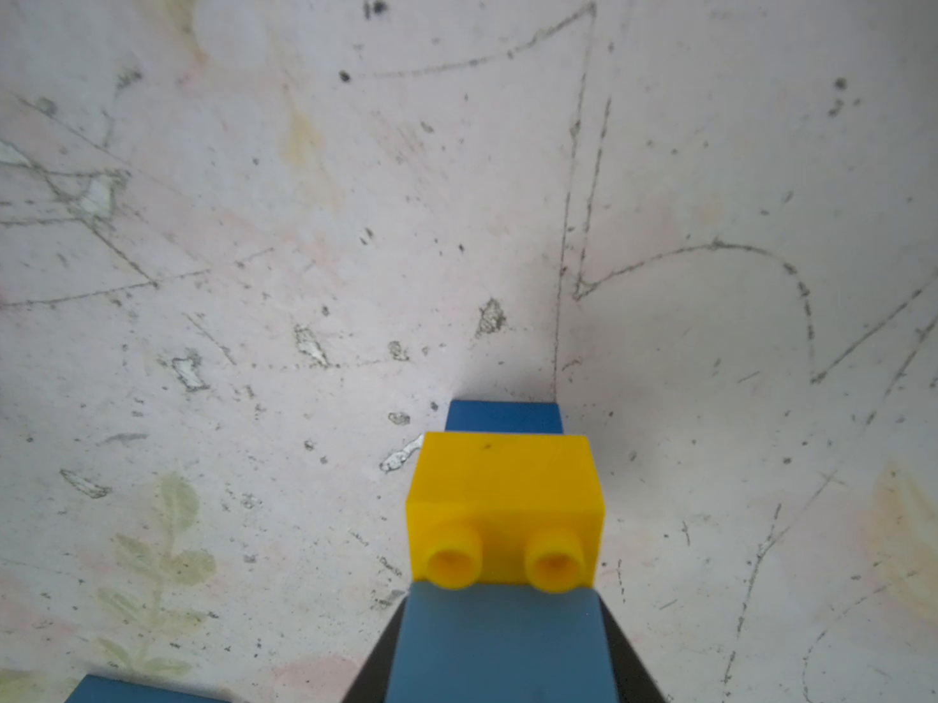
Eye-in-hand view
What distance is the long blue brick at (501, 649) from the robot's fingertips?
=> 3.3 cm
